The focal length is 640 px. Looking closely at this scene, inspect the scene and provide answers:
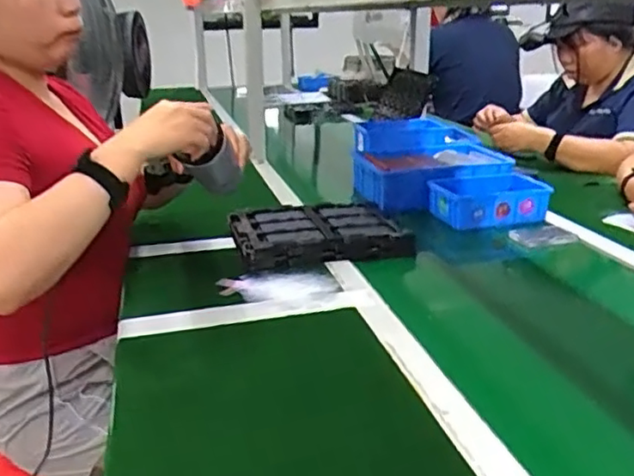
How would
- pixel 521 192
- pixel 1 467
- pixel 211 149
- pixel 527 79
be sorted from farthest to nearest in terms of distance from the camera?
pixel 527 79 → pixel 521 192 → pixel 1 467 → pixel 211 149

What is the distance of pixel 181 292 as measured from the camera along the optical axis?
3.068 feet

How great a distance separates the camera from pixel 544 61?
8.574 feet

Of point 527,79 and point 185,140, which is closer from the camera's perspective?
point 185,140

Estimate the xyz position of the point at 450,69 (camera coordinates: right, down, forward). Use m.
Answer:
(0.505, -0.638, 2.402)

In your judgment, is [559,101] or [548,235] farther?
[559,101]

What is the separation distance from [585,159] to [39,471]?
1.344 metres

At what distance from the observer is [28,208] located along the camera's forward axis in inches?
29.07

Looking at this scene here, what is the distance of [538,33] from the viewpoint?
1604mm

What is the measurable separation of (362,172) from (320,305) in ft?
1.753

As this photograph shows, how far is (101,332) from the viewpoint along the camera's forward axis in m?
0.964

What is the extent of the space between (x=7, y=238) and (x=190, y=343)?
0.243m

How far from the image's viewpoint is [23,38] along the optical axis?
87.8 centimetres

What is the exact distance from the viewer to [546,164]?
1.616m

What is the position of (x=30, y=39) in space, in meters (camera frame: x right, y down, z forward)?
(-0.397, -0.274, 0.881)

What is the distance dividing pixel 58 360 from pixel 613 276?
51.48 inches

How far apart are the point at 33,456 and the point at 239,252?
0.421 meters

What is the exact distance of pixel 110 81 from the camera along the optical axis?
1.626 metres

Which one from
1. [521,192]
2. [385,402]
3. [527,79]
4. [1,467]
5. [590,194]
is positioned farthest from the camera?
[527,79]

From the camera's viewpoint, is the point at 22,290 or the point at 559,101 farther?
the point at 559,101

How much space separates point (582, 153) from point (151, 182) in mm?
1048

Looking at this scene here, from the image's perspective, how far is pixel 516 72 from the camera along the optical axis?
2.624 m

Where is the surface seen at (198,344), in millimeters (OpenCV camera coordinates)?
(-147, 131, 783)
